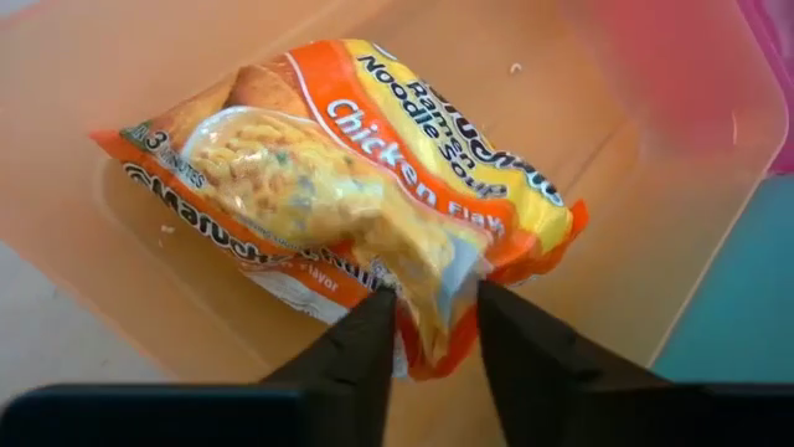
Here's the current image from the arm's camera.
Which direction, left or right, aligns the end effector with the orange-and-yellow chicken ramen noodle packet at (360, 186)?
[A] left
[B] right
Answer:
[A]
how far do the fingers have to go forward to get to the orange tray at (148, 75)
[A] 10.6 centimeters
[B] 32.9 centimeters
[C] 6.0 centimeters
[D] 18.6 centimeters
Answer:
[C]
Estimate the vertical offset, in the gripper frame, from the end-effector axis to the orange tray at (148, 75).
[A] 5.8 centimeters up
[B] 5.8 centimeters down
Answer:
[A]
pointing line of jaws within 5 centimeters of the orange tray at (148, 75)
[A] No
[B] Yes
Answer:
[A]
